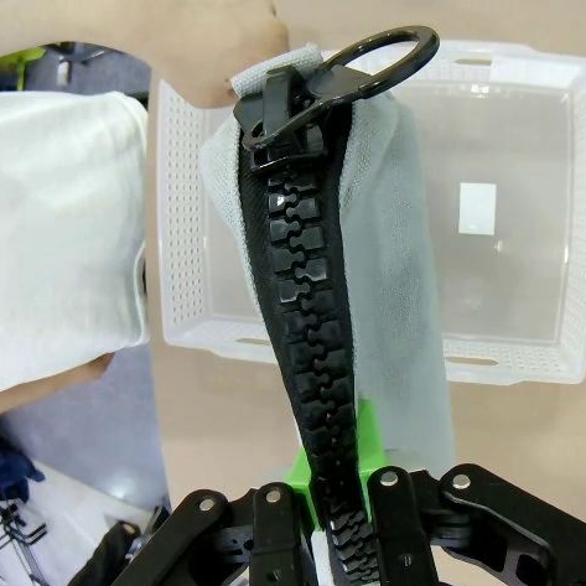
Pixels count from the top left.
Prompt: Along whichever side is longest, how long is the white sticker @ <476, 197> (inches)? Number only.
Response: 1.9

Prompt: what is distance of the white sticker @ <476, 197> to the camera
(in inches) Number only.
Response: 16.6

